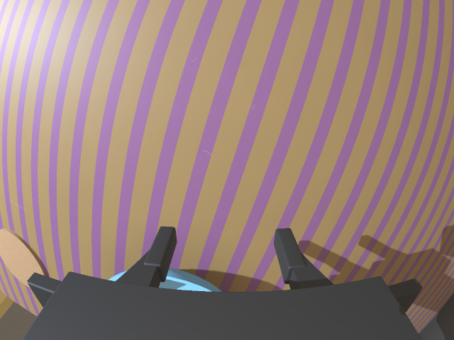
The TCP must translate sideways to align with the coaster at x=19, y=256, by 9.7 inches left.
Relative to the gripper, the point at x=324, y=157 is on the right.
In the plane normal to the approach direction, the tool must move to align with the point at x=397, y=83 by 5.3 inches right and 3.2 inches up.
